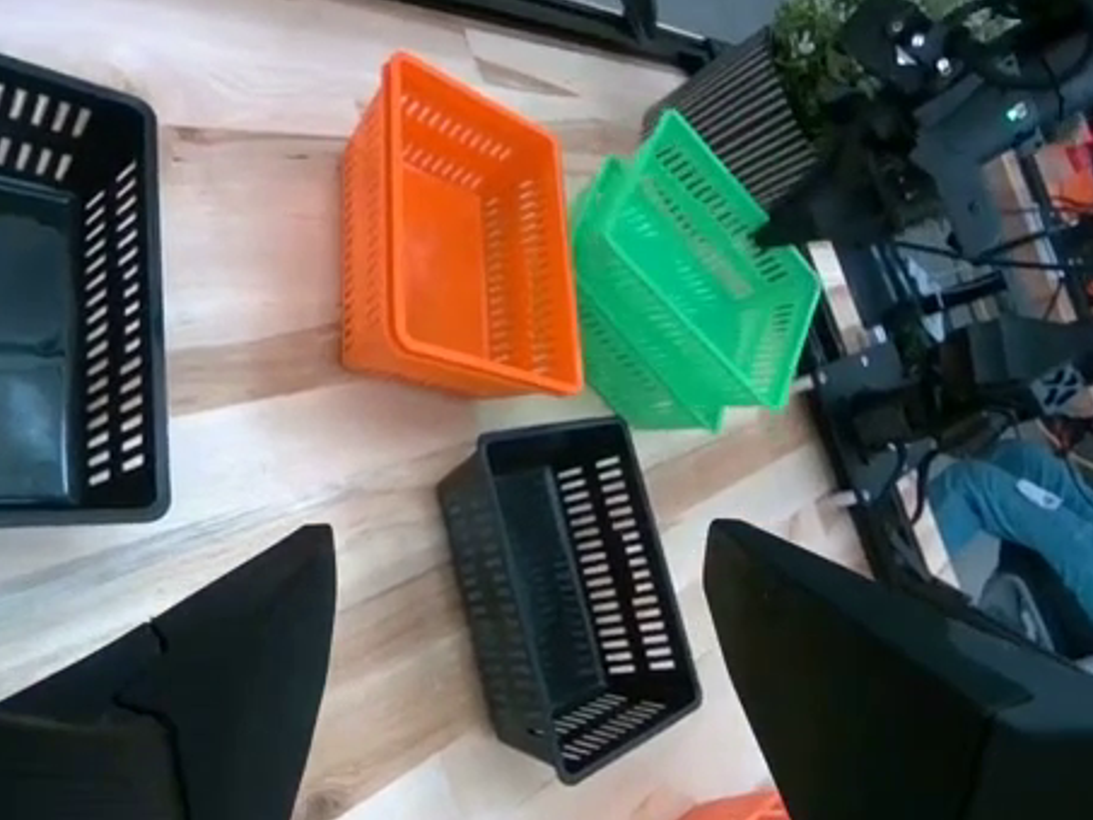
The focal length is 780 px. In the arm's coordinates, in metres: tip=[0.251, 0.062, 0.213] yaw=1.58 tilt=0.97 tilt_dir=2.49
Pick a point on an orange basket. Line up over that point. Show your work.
Orange basket: pixel (459, 283)
Spot straight below the gripper: (45, 649)
Offset right in the picture ≈ 0.184 m
Offset up in the picture ≈ 0.211 m
Picture right, in the arm's axes = (cos(yaw), sin(yaw)) = (cos(1.58), sin(1.58)) = (-0.009, 1.000)
Picture up, in the arm's axes = (-sin(yaw), cos(yaw)) = (-1.000, -0.009)
Move = offset right * picture right + offset up * picture up = 0.184 * (-0.009, 1.000) + 0.211 * (-1.000, -0.009) = (-0.213, 0.182) m
New position = tip + move = (0.251, 0.062) + (-0.213, 0.182) = (0.038, 0.244) m
Distance to move = sqrt((-0.213)^2 + 0.182^2) = 0.280 m
Already lined up (within 0.02 m)? 0.280 >= 0.02, so no
